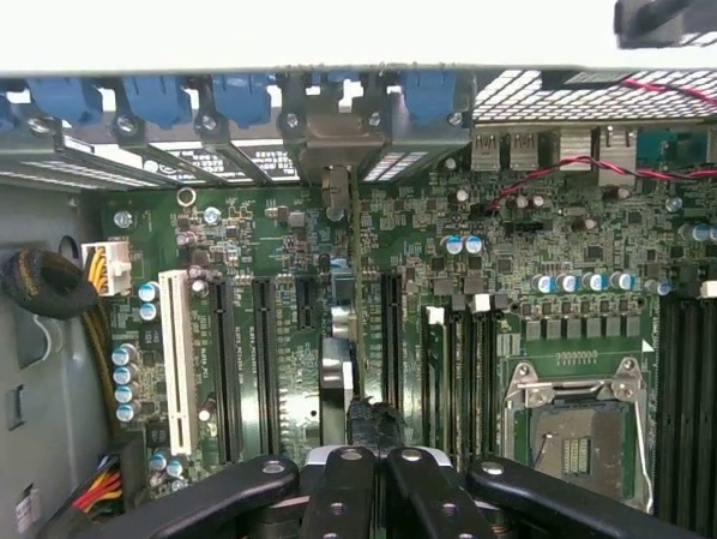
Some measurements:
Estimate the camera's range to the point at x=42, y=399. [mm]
Around 181 mm

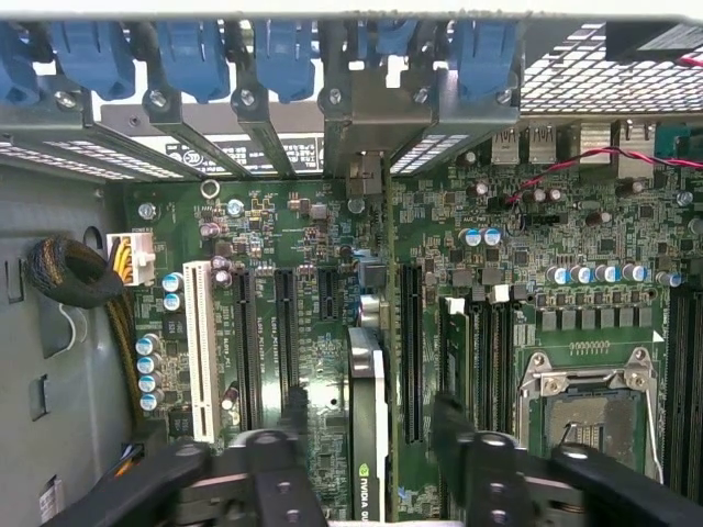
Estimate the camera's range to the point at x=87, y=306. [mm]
Around 155 mm

